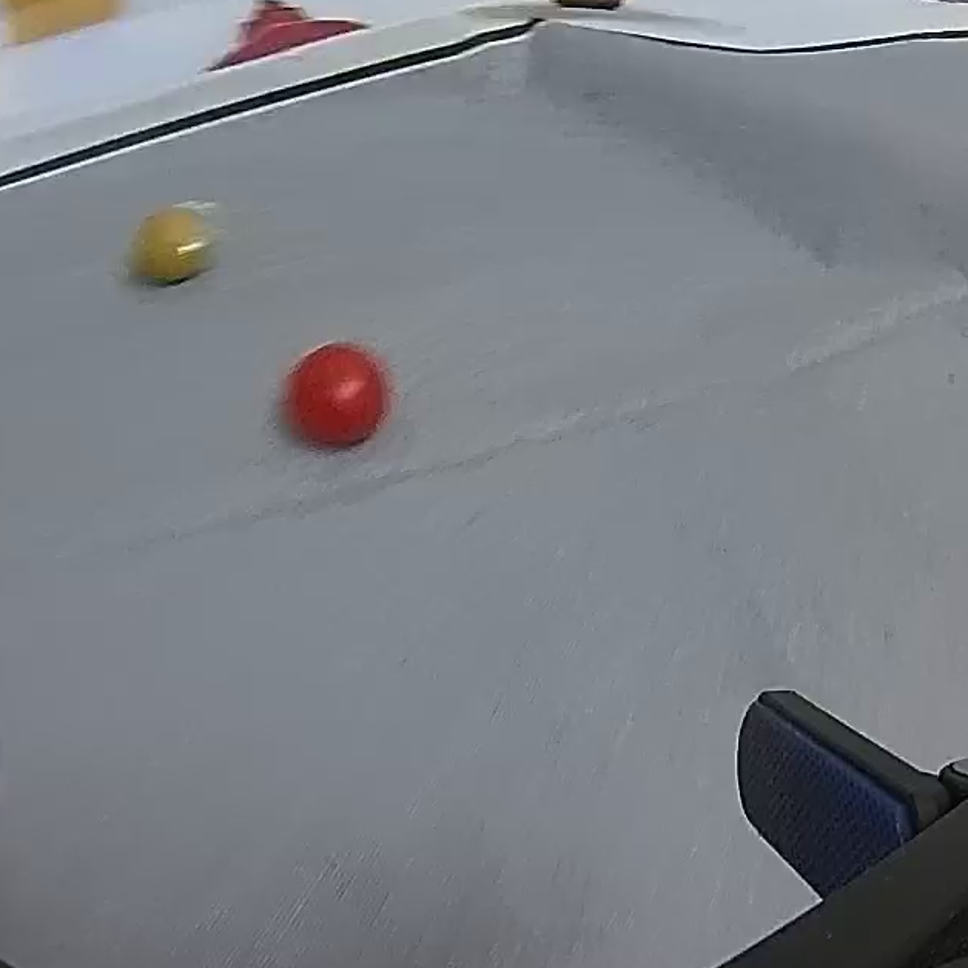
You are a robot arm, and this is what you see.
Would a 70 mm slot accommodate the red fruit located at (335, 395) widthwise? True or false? true
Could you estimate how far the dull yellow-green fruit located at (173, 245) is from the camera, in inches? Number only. 15.5
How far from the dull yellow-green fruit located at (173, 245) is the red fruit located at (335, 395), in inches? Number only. 3.9
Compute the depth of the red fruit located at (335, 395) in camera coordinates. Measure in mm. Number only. 333
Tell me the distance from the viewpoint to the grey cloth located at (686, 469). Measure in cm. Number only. 32.3
